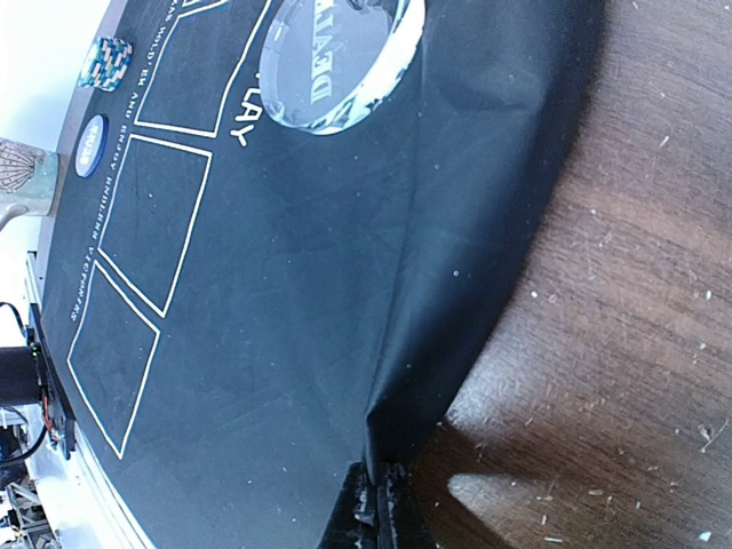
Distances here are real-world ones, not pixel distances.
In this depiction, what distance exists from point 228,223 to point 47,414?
0.364m

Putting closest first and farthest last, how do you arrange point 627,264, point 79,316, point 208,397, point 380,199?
1. point 627,264
2. point 380,199
3. point 208,397
4. point 79,316

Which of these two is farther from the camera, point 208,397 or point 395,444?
point 208,397

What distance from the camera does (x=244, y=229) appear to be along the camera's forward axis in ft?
0.406

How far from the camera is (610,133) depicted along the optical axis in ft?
0.231

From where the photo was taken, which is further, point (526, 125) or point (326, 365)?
point (326, 365)

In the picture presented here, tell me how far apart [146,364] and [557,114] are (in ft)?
0.572

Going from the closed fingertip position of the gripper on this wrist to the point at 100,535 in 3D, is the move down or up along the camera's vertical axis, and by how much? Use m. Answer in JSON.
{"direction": "down", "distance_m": 0.200}

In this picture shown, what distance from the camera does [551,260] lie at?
0.077m

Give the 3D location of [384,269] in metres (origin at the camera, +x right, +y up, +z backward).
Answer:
(0.003, 0.000, -0.095)

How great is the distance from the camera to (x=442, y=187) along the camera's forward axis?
0.264 ft

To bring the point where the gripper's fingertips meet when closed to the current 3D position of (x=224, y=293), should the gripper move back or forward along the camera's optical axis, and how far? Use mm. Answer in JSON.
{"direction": "forward", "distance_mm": 35}

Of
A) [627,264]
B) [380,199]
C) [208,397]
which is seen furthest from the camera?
[208,397]

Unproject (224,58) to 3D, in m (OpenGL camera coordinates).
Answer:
(-0.061, 0.089, -0.138)

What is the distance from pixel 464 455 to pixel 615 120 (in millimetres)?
85

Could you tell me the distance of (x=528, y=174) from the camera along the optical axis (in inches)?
2.88

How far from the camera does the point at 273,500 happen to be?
0.346 ft

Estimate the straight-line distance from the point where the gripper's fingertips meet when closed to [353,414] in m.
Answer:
0.019

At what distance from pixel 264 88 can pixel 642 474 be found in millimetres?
149

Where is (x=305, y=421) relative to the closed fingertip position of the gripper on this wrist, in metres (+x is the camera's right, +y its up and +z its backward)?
(-0.020, 0.012, -0.012)

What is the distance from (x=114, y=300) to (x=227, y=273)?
0.096 m

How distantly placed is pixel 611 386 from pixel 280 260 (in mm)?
94

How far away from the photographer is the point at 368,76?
0.089 meters

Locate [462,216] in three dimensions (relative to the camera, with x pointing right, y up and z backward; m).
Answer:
(0.019, 0.011, -0.077)

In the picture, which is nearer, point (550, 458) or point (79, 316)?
point (550, 458)

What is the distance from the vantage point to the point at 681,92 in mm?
61

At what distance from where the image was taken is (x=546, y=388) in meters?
0.076
